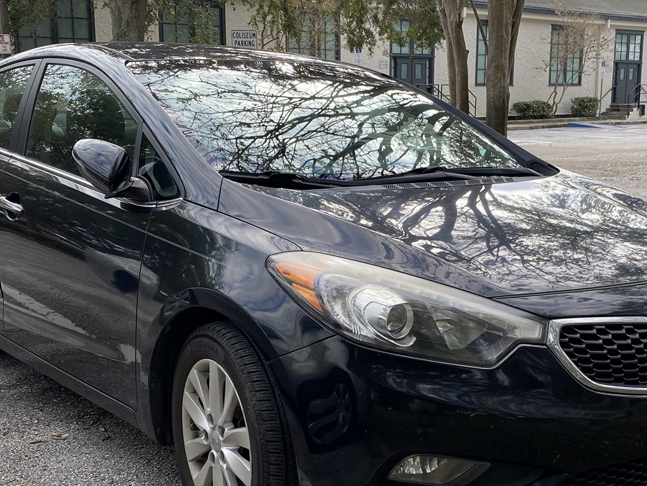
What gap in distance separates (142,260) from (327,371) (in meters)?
0.97

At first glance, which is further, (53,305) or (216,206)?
(53,305)

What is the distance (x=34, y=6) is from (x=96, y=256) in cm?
2202

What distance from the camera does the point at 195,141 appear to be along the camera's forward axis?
11.1ft

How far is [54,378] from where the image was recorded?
3.88 m

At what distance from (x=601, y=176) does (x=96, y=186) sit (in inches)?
547

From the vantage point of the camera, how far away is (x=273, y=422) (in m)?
2.67

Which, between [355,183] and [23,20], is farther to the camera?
[23,20]

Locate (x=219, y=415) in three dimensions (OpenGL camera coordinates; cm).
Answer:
(-32, -54, -292)

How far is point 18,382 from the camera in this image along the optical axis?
15.9 feet

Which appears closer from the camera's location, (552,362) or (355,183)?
(552,362)

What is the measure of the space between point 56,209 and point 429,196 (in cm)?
147

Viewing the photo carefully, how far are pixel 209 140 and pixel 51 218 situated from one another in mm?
805

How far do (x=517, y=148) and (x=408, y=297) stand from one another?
1.98 metres

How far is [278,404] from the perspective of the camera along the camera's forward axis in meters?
2.67

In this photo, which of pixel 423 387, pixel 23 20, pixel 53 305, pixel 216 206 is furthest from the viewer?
pixel 23 20

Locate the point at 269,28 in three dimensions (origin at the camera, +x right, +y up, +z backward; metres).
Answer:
(-1.65, 6.57, -29.88)

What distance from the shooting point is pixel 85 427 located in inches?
166

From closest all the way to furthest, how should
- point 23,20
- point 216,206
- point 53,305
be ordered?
point 216,206, point 53,305, point 23,20

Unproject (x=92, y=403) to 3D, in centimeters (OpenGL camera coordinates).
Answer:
(-98, -68, -402)

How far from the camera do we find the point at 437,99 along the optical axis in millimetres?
4514

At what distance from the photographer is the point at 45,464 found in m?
3.81

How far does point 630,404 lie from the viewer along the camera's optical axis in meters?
2.55
